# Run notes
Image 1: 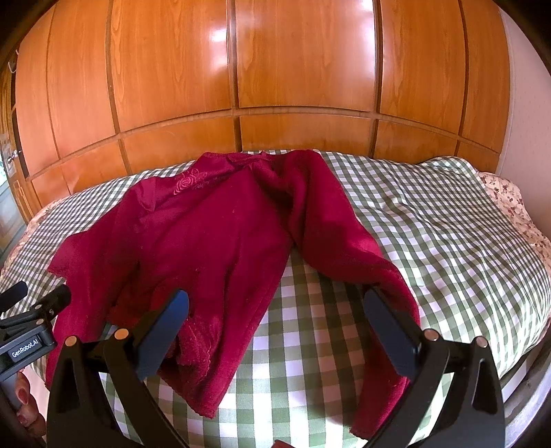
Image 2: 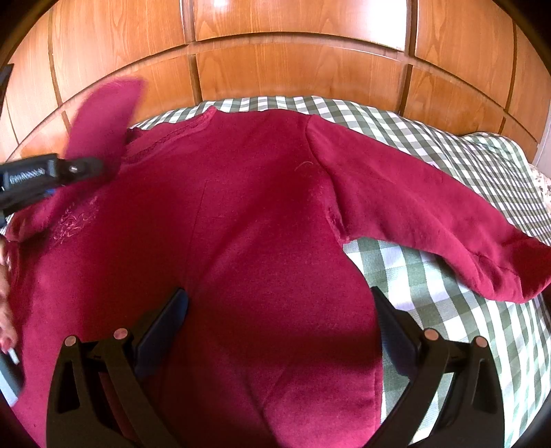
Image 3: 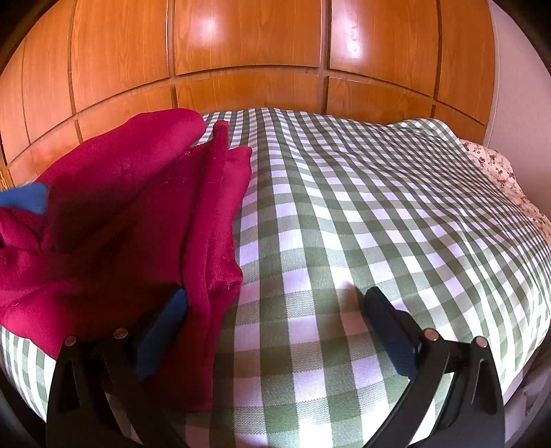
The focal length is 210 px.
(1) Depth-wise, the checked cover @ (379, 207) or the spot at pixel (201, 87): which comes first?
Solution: the checked cover @ (379, 207)
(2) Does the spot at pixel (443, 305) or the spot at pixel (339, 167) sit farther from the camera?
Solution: the spot at pixel (339, 167)
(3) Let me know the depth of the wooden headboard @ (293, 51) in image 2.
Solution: approx. 25.4 centimeters
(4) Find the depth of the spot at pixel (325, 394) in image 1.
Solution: approx. 13.0 centimeters
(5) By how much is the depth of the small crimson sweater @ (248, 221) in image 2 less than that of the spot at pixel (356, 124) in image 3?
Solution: 27.2 centimeters
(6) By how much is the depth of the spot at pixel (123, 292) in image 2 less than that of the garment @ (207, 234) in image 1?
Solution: 14.7 centimeters
